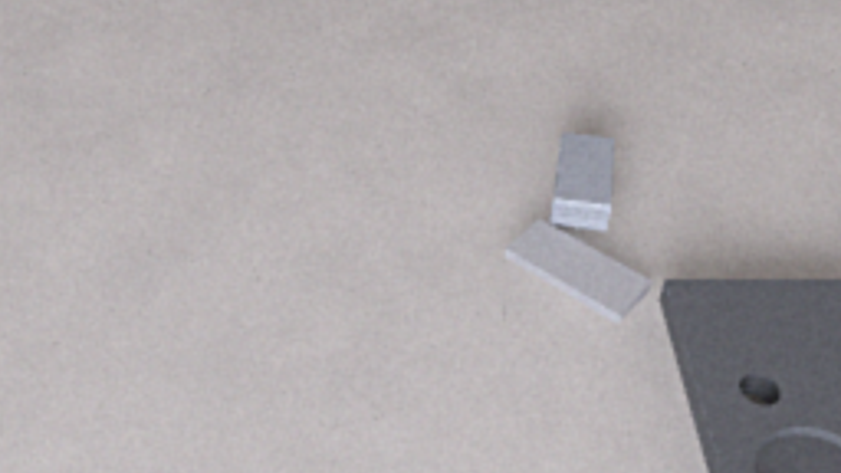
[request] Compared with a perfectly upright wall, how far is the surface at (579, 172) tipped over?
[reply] 90°
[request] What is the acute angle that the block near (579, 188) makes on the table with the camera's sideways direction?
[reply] 79°
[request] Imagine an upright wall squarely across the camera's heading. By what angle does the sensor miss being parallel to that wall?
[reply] 45°
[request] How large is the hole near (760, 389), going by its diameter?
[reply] 0.6 inches
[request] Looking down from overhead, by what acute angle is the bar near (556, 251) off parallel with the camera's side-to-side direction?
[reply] 41°
